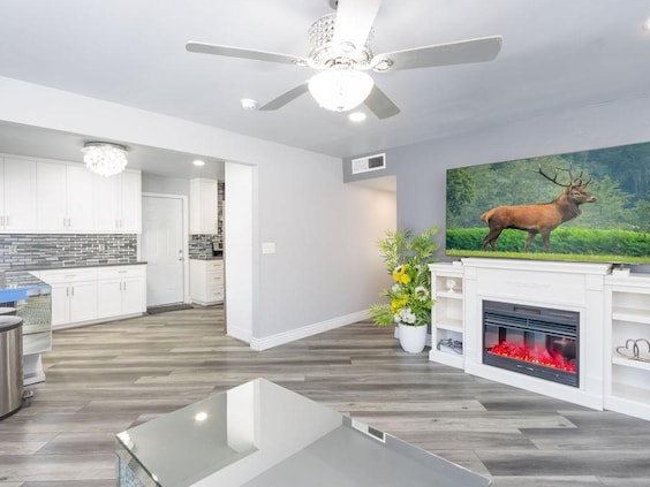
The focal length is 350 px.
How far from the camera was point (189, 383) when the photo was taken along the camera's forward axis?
3130 mm

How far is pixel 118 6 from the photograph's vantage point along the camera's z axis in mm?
1715

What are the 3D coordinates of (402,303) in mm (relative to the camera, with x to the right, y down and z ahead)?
(848, 656, 3850)

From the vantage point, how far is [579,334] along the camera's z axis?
2.81 metres

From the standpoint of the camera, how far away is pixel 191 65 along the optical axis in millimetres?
2260

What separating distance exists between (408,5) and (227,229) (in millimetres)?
3469

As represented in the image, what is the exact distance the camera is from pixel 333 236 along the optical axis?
4.86m

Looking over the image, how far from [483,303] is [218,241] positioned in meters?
5.03

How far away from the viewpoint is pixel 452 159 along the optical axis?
383 centimetres

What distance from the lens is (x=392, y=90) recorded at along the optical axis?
266 centimetres

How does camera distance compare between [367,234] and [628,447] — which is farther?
[367,234]

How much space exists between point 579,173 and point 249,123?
2.95 m

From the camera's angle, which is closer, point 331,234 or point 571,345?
point 571,345

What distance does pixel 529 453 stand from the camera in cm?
218

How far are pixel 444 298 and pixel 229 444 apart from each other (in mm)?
2825

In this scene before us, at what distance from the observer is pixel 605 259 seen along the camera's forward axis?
9.36ft

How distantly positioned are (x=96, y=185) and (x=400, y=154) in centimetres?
444

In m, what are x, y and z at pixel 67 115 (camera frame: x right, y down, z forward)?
(-1.93, -0.96, 2.62)

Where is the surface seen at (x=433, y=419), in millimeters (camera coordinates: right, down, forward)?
(785, 1273, 2543)

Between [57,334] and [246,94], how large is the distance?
13.7ft

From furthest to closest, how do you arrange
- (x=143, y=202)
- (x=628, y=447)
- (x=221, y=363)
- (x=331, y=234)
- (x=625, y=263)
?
(x=143, y=202)
(x=331, y=234)
(x=221, y=363)
(x=625, y=263)
(x=628, y=447)

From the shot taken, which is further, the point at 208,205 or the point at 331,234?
the point at 208,205

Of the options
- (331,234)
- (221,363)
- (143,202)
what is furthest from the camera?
(143,202)
